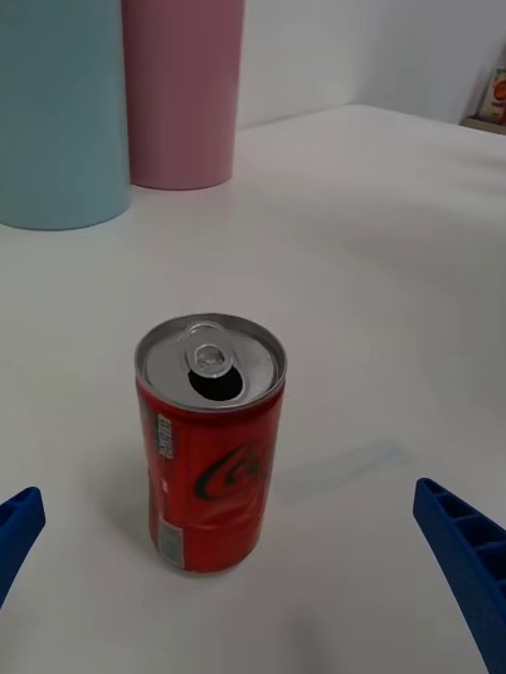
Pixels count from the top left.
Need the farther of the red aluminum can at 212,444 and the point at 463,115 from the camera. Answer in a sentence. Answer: The more distant is the point at 463,115.
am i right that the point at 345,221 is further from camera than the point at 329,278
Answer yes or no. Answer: Yes
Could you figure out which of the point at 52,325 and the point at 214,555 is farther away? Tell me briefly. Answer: The point at 52,325.
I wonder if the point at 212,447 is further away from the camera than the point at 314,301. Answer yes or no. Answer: No
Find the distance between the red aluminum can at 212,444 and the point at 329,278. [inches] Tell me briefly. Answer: Roughly 12 in in a straight line.
